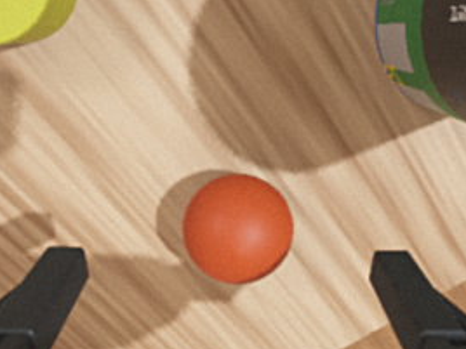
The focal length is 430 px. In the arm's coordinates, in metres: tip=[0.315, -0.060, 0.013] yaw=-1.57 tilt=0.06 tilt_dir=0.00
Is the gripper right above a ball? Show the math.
Ball: pixel (237, 228)
Where the gripper would land: (230, 242)
Offset right in the image ≈ 0.002 m
Offset up in the image ≈ 0.005 m
Image right, in the arm's axes = (cos(yaw), sin(yaw)) = (cos(-1.57), sin(-1.57)) = (0.001, -1.000)
Image up, in the arm's axes = (-sin(yaw), cos(yaw)) = (1.000, 0.001)
Move = offset right · image right + offset up · image up = 0.002 · (0.001, -1.000) + 0.005 · (1.000, 0.001) = (0.005, -0.002) m
New position = tip + move = (0.315, -0.060) + (0.005, -0.002) = (0.320, -0.062) m
Distance to move = √(0.005² + (-0.002)²) = 0.005 m
Lined up (within 0.02 m)? 0.005 < 0.02, so yes
